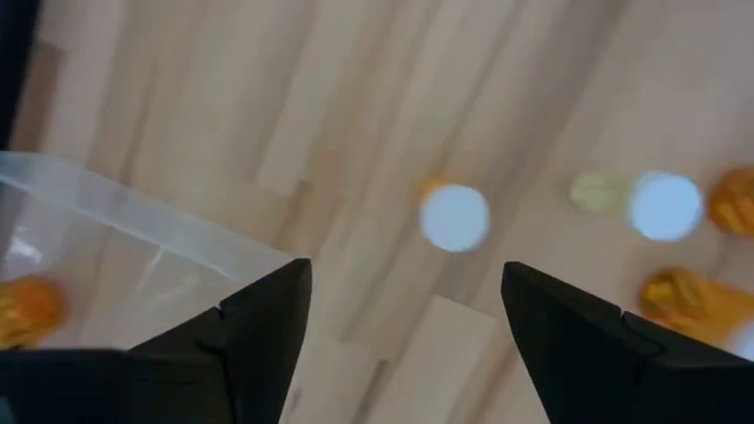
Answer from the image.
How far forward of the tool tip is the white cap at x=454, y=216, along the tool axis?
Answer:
0.041 m
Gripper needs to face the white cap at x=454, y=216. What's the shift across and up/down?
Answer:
0.018 m right, then 0.005 m up
